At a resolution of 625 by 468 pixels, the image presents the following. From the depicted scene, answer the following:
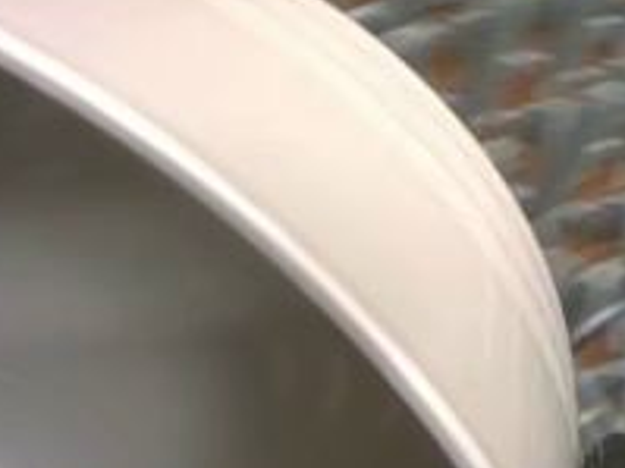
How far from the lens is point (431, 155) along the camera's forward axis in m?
0.095

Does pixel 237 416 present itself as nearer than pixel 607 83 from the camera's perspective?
Yes

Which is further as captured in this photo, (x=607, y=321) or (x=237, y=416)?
(x=607, y=321)

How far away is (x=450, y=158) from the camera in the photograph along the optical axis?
9.8 centimetres

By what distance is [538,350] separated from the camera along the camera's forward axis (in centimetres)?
8.9

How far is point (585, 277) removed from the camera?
39.2 cm

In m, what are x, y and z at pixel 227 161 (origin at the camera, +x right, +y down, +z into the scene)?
(-0.005, -0.005, 0.071)

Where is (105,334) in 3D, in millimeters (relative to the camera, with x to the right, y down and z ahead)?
(-26, 13, 146)

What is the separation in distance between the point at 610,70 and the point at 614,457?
37.6cm

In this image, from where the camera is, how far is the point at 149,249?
13.9 cm

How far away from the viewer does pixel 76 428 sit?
15.0cm

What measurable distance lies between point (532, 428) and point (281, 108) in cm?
3.1

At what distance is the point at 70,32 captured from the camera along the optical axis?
73 mm

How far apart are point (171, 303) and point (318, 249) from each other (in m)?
0.074

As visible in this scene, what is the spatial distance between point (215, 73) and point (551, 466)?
0.039 m

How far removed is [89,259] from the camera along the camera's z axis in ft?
0.465

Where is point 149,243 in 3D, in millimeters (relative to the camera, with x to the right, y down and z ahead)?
(-19, 1, 139)

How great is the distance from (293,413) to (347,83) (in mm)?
59

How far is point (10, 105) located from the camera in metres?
0.130
